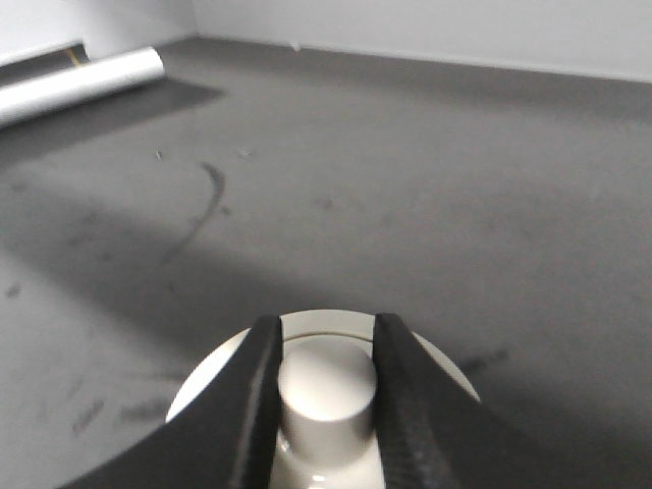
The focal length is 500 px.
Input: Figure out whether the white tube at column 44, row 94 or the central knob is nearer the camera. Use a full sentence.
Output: For the central knob versus the white tube at column 44, row 94, closer to the camera is the central knob.
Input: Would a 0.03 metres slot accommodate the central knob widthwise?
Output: yep
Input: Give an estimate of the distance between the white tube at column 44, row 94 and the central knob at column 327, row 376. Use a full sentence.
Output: The central knob at column 327, row 376 lies at a distance from the white tube at column 44, row 94 of about 0.603 metres.
